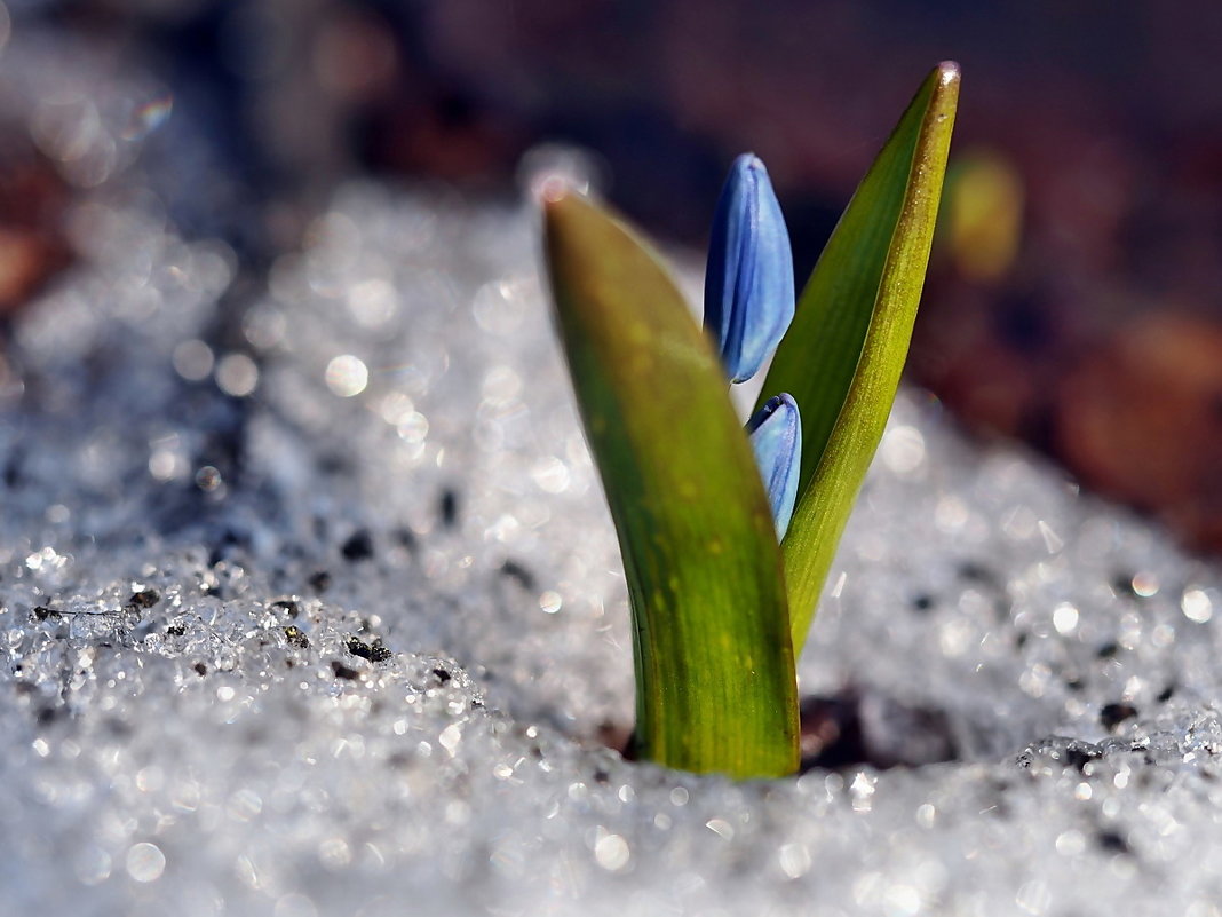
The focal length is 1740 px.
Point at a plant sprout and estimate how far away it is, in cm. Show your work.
Pixel: (721, 474)
Opposite edges: (672, 763), (936, 69)
Size in the image = √((936 − 672)² + (763 − 69)²) = 743 px
Actual size ≈ 5.2 cm
Depth = focal length × actual size / size in the image = 1740 × 5.2 / 743 = 12.2 cm
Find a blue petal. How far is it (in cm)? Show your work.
Pixel: (748, 270)
Opposite edges: (743, 380), (748, 153)
Size in the image = √((748 − 743)² + (380 − 153)²) = 227 px
Actual size ≈ 1.6 cm
Depth = focal length × actual size / size in the image = 1740 × 1.6 / 227 = 12.3 cm
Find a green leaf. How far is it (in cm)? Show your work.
Pixel: (858, 333)
Opposite edges: (794, 646), (941, 64)
Size in the image = √((941 − 794)² + (646 − 64)²) = 600 px
Actual size ≈ 4.3 cm
Depth = focal length × actual size / size in the image = 1740 × 4.3 / 600 = 12.5 cm
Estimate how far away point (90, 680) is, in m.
0.14
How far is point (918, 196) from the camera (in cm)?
12.1
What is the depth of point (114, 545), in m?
0.16
